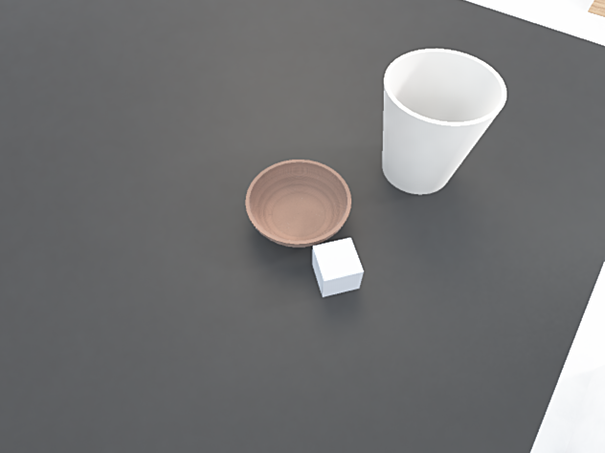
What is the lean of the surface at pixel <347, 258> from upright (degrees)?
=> 90 deg
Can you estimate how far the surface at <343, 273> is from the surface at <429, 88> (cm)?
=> 18.3 cm
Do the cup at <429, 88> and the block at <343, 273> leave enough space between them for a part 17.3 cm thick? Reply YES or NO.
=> NO
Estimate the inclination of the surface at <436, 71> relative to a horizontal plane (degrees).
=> 82 deg
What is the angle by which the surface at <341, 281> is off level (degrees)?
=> 89 deg
